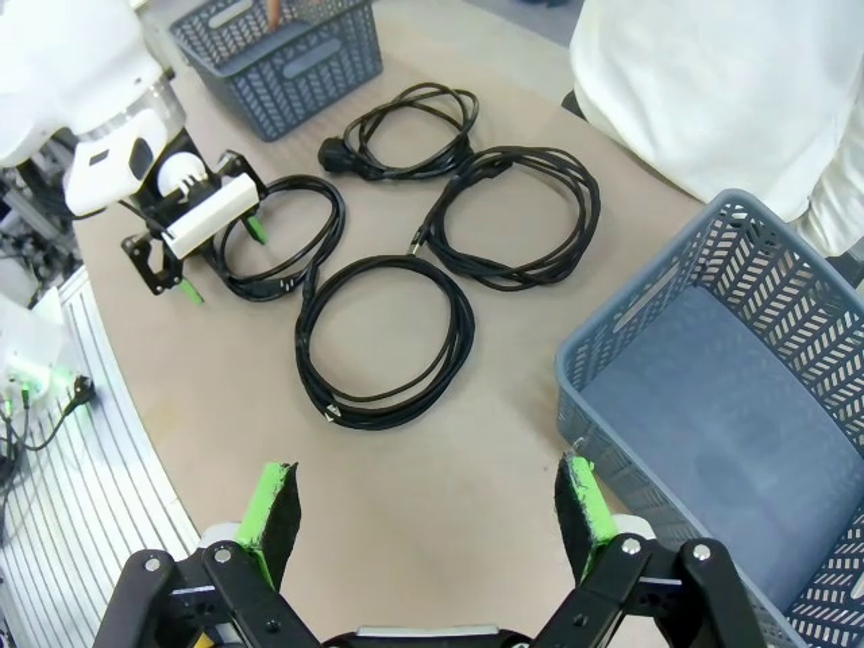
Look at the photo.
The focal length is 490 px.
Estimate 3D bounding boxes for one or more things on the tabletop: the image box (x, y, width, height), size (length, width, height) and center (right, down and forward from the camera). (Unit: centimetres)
coiled black cable: [412, 146, 189, 146]; [17.1, 15.6, 2.7]; [8.4, -11.1, 47.0] cm
coiled black cable: [319, 82, 160, 99]; [17.2, 16.4, 3.4]; [-3.0, -23.5, 54.3] cm

